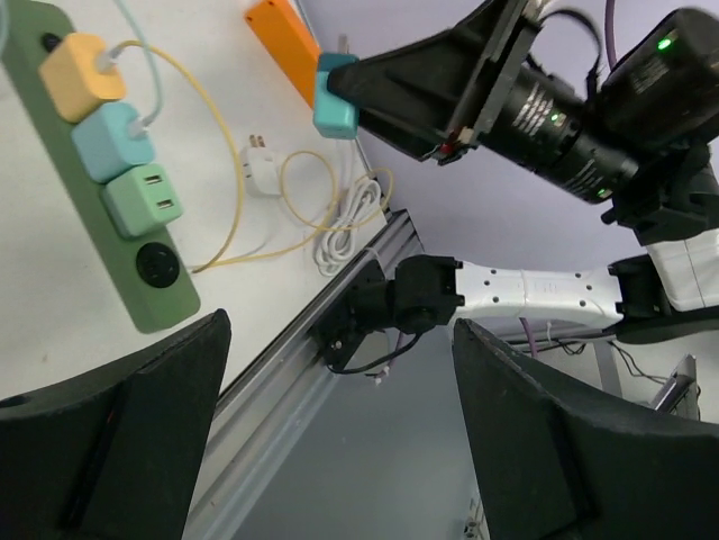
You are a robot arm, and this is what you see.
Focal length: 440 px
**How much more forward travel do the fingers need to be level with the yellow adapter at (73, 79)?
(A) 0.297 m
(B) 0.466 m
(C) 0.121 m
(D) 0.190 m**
D

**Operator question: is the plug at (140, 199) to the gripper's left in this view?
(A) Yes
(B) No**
A

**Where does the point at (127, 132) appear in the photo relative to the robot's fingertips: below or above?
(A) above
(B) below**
A

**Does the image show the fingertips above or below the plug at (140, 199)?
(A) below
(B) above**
A

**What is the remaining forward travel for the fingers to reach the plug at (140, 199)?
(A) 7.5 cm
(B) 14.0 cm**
B

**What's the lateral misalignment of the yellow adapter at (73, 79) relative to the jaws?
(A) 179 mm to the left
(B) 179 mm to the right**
A

